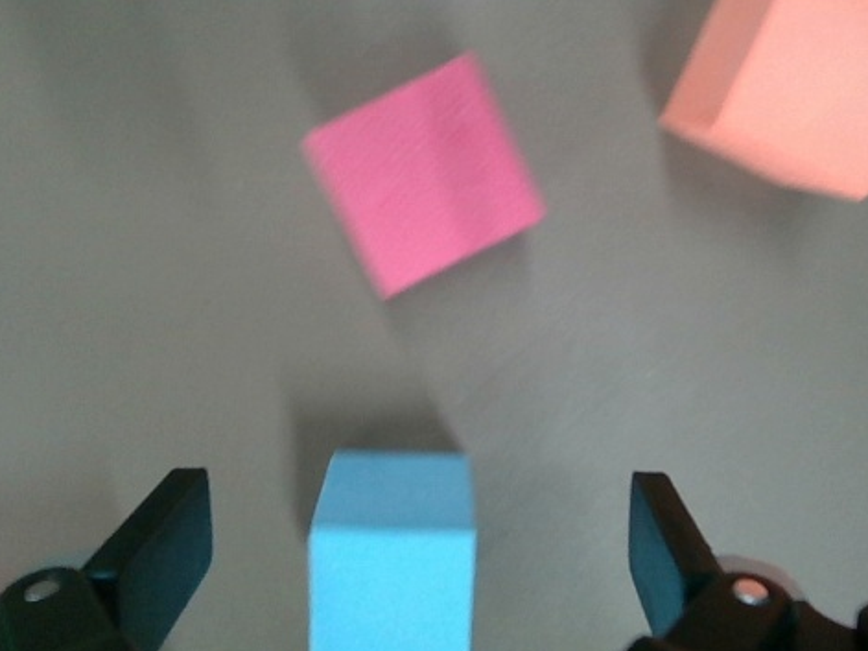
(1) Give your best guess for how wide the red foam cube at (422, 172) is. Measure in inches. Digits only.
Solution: 2.4
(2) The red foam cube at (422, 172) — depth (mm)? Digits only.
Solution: 232
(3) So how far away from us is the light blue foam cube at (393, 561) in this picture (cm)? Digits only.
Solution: 25.4
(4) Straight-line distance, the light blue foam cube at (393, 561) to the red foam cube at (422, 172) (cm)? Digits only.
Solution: 13.9
